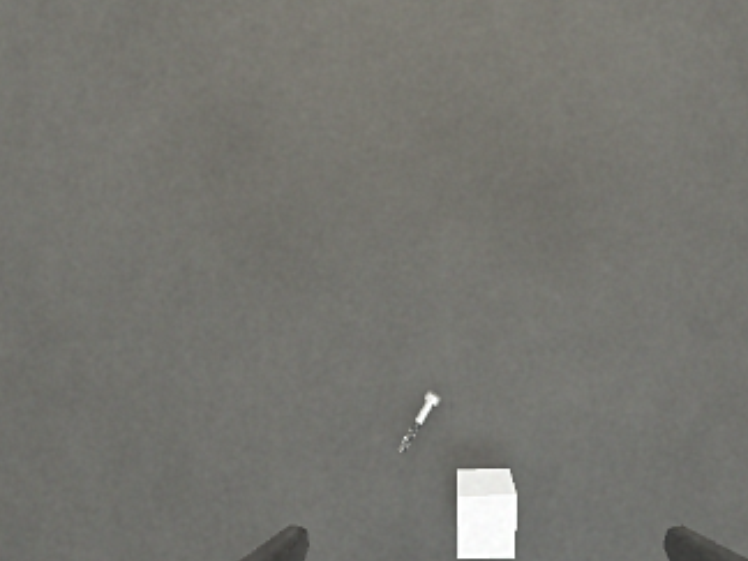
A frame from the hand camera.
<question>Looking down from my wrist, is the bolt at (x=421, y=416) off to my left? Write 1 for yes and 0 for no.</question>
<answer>1</answer>
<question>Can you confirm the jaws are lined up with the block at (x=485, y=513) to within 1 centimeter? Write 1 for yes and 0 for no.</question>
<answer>0</answer>
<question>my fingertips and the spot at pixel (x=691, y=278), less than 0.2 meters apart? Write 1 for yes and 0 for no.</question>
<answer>1</answer>
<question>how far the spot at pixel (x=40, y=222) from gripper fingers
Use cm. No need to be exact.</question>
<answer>~23 centimeters.</answer>
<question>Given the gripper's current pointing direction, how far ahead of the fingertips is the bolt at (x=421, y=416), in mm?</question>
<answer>~77 millimeters.</answer>
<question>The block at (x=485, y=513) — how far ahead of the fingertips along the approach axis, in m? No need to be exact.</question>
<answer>~0.06 meters.</answer>
